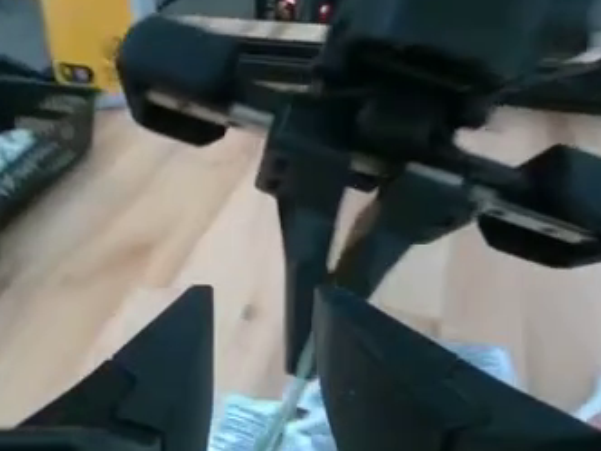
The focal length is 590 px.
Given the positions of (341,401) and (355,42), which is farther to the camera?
(355,42)

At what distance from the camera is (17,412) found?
27.5 cm

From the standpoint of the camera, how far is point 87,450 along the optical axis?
0.110 ft

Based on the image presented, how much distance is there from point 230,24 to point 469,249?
48.9cm

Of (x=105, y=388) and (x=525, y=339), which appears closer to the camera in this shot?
(x=105, y=388)

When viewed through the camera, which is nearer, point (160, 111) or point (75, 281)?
point (160, 111)

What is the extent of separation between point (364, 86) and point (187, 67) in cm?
6.0

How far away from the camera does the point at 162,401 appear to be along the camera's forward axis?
2.47 inches

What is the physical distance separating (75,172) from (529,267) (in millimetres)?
338

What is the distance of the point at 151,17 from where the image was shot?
0.20 meters

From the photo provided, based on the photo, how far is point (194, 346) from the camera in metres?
0.08

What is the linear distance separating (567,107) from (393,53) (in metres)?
0.44

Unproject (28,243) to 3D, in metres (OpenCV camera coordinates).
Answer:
(-0.188, 0.013, 0.382)

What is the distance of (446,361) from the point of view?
7.8 cm

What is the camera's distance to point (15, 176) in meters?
0.37

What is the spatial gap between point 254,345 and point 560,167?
178 mm

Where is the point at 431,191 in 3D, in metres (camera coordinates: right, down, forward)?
(0.043, -0.012, 0.204)

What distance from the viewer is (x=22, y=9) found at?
354.8 cm

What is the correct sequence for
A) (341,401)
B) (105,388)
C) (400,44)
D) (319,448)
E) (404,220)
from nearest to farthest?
(105,388) < (341,401) < (400,44) < (404,220) < (319,448)

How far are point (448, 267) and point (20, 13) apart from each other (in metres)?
3.88

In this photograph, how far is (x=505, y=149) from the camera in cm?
49.9

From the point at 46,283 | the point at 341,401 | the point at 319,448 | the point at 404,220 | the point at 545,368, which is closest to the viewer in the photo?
the point at 341,401

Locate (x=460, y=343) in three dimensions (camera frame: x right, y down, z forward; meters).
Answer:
(0.083, 0.062, 0.328)
